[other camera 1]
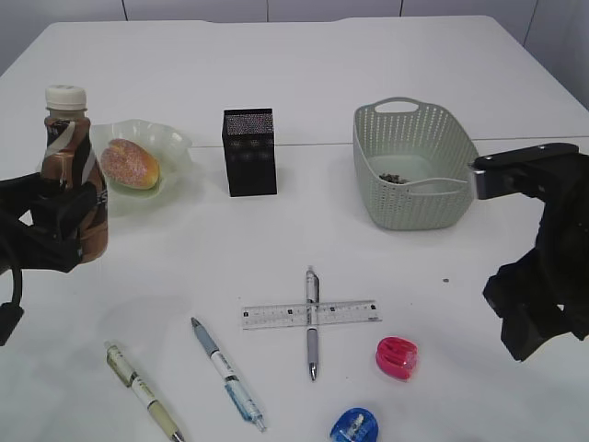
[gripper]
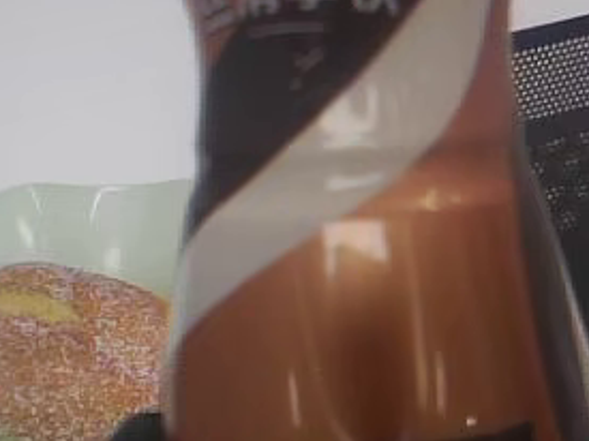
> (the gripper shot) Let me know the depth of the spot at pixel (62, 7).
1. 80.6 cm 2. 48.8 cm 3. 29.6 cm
1
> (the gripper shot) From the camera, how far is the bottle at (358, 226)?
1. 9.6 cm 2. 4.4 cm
1
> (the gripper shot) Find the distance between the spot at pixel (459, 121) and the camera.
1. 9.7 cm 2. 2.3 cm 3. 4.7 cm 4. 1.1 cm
1
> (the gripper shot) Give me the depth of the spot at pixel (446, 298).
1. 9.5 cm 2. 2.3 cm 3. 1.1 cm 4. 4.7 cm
1
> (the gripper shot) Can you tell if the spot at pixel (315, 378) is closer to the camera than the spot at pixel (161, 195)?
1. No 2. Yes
2
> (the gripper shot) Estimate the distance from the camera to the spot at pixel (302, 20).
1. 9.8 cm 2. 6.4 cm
1
